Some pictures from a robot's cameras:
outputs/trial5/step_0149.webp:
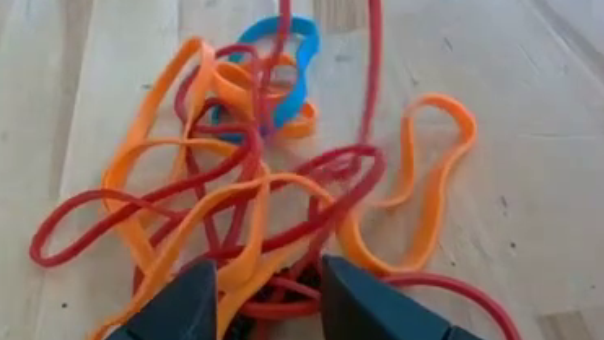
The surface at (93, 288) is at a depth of 6 in.
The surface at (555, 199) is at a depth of 6 in.
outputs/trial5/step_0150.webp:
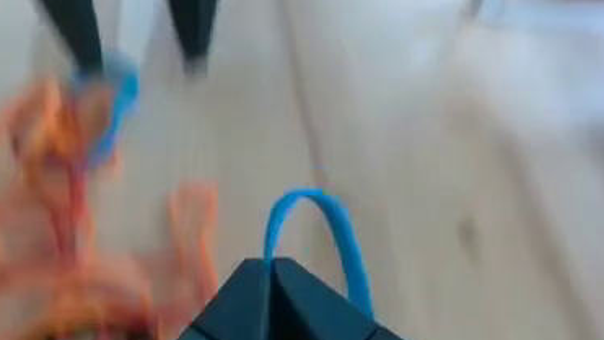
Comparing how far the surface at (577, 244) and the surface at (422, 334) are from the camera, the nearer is the surface at (422, 334).
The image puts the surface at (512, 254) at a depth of 10 in.
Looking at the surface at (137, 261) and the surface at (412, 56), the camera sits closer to the surface at (137, 261).
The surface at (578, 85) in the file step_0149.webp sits 7 in from the camera.
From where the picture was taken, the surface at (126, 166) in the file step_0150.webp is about 9 in away.
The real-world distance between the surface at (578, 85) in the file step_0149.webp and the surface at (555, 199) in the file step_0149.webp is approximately 2 in.
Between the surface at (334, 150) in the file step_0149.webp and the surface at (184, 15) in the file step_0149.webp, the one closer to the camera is the surface at (334, 150) in the file step_0149.webp.
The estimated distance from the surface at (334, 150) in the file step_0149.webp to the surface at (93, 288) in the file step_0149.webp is 3 in.
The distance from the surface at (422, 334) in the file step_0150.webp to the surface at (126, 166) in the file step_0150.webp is 6 in.
